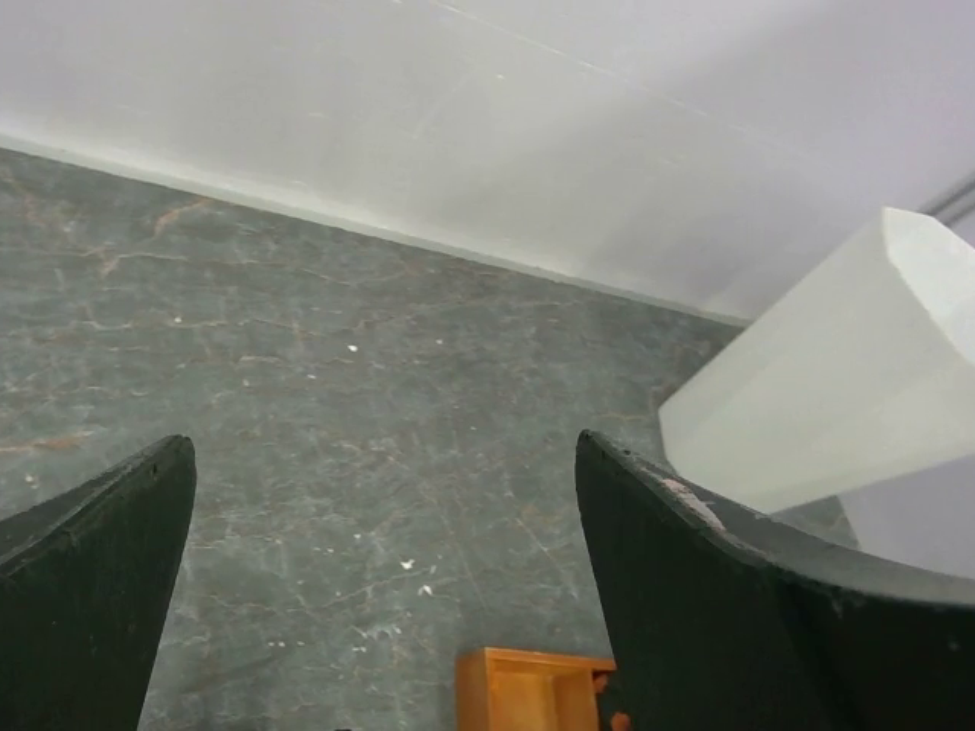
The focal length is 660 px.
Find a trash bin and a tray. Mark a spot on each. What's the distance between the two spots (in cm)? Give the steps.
Trash bin: at (863, 381), depth: about 52.2 cm
Tray: at (527, 686), depth: about 50.5 cm
Offset in the image plane: about 36.0 cm
Depth offset = 52.2 - 50.5 = 1.7 cm
Distance = sqrt(offset in the image plane^2 + depth offset^2) = sqrt(36.0^2 + 1.7^2) = 36.0 cm
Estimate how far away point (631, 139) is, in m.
0.67
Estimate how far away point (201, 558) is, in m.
0.46
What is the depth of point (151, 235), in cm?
59.0
